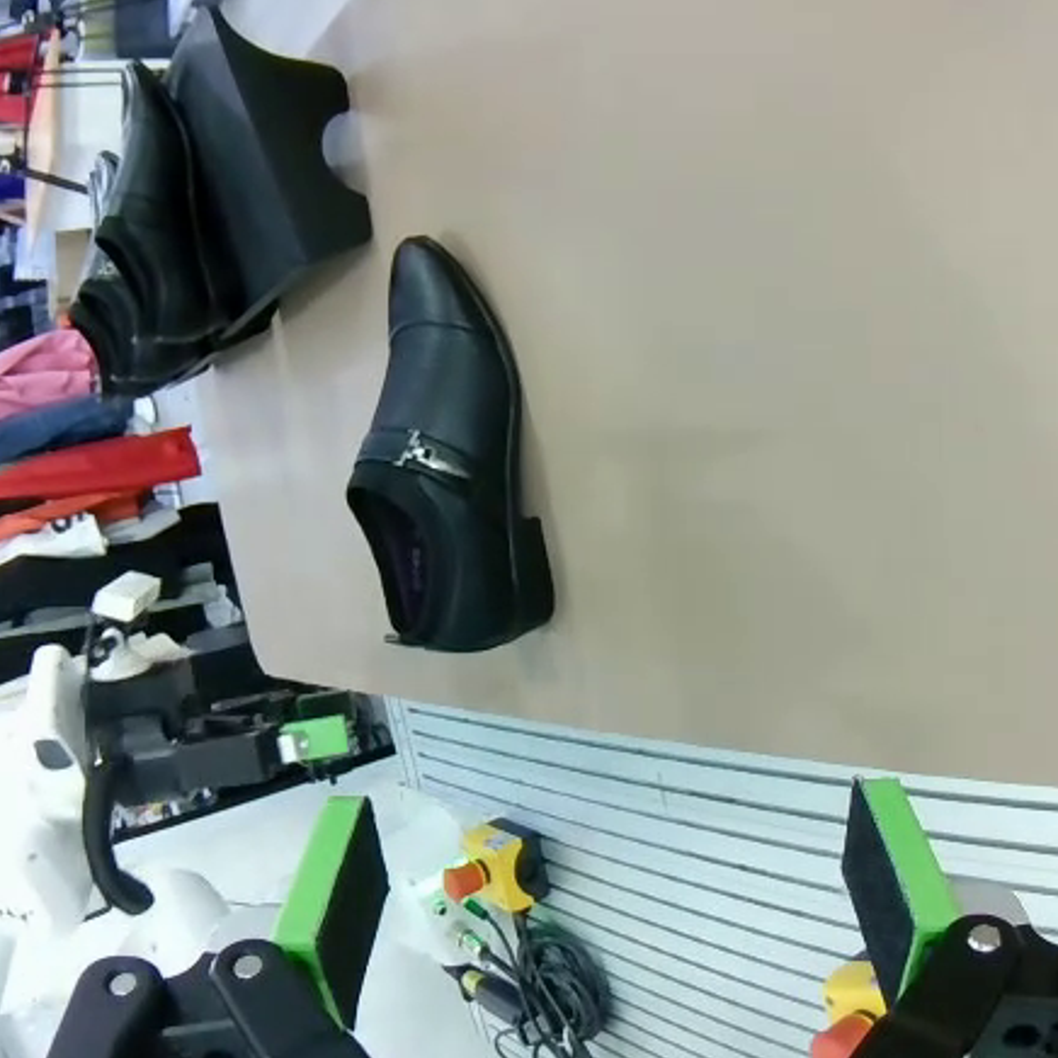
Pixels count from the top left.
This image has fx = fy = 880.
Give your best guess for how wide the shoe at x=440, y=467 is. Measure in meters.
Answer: About 0.104 meters across.
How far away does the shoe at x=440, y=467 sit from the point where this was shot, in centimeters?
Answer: Roughly 51.4 centimeters from the viewpoint.
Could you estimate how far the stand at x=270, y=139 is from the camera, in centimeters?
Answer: The depth is 58.5 centimeters.
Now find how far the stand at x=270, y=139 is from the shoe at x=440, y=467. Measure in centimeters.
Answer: Best guess: 31.3 centimeters.
